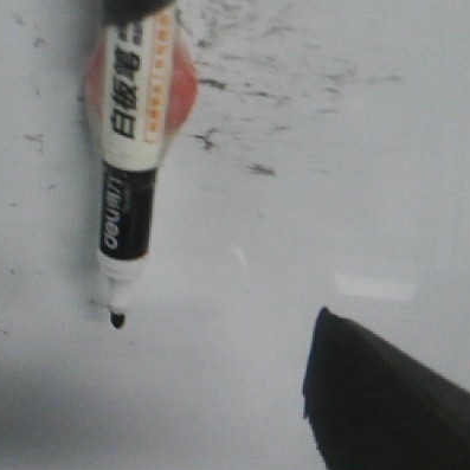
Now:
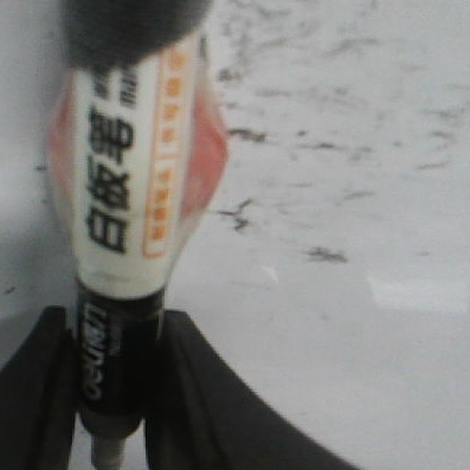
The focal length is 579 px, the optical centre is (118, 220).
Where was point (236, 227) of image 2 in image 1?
[204, 147]
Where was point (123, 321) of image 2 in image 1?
[132, 187]
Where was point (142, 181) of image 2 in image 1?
[144, 91]
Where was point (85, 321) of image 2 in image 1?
[108, 190]
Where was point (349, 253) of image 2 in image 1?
[277, 169]
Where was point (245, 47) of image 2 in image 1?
[214, 27]
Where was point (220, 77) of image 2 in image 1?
[198, 44]
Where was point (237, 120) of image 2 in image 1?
[208, 73]
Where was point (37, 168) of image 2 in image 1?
[78, 99]
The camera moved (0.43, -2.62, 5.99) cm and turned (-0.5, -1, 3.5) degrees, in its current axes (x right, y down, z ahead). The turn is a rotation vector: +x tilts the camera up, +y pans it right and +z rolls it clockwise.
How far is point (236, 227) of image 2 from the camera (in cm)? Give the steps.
In image 1: (204, 147)
Lens distortion: small
Without the rotation = (204, 147) rotated by (0.5, 1, -3.5) degrees = (210, 136)
Shift in y = 136 - 227 = -91 px
Pixels from centre = 136 - 220 = -84 px
Depth = (focal length * move down - pixels from centre * move ahead) / shift = (579 * (-2.62) - (-84) * 5.99) / (-91) = (-1516.98 - (-503.16)) / (-91) = -1013.82 / (-91) = 11.1 cm
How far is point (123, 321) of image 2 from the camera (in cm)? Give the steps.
In image 1: (132, 187)
Lens distortion: small
Without the rotation = (132, 187) rotated by (0.5, 1, -3.5) degrees = (140, 181)
Shift in y = 181 - 321 = -140 px
Pixels from centre = 181 - 220 = -39 px
Depth = (focal length * move down - pixels from centre * move ahead) / shift = (579 * (-2.62) - (-39) * 5.99) / (-140) = (-1516.98 - (-233.61)) / (-140) = -1283.37 / (-140) = 9.2 cm
